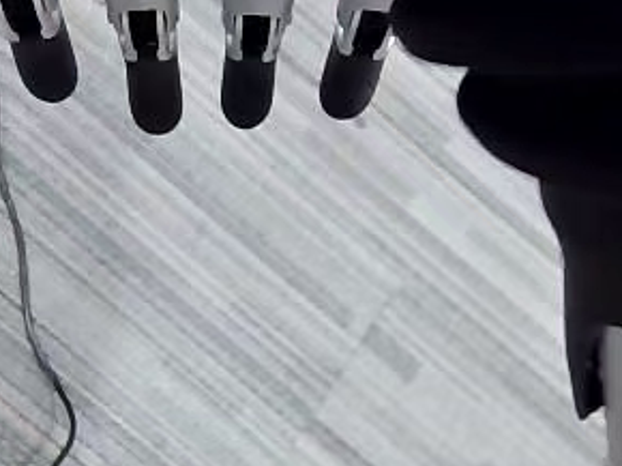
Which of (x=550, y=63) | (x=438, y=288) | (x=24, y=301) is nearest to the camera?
(x=550, y=63)

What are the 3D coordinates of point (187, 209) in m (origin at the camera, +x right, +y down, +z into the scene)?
(-0.120, -0.023, 0.621)

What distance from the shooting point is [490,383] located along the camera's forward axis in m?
0.68

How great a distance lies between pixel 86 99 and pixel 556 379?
0.56 m

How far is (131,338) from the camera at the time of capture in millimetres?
570

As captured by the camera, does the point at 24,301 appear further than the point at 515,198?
No

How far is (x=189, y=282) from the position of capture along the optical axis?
1.978 ft

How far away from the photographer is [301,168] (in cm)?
67.6

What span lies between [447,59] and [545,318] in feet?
2.34

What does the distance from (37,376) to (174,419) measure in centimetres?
12.2

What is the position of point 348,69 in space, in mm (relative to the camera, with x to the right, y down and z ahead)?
(10, -44, 174)

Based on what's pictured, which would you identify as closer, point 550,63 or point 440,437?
point 550,63

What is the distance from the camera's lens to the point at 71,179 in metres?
0.59

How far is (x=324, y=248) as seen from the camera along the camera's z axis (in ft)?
2.17

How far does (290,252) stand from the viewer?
64.6cm

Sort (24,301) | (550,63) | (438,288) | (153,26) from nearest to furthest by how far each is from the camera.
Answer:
1. (550,63)
2. (153,26)
3. (24,301)
4. (438,288)

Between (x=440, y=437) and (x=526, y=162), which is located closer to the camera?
(x=526, y=162)

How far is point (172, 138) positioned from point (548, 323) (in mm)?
449

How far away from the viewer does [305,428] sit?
606mm

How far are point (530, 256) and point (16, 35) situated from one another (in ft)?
2.22

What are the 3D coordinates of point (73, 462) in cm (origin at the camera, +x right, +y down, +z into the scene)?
(-19.6, 18.9, 52.9)

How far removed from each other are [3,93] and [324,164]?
321 mm

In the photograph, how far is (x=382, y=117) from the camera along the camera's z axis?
2.390 feet
